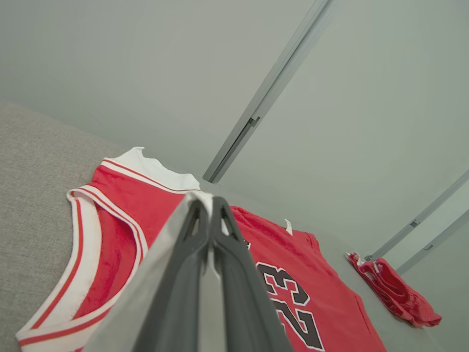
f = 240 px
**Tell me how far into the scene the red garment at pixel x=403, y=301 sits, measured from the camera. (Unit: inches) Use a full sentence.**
The depth of the red garment at pixel x=403, y=301 is 17.5 inches.

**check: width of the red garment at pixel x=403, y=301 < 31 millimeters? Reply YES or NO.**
NO

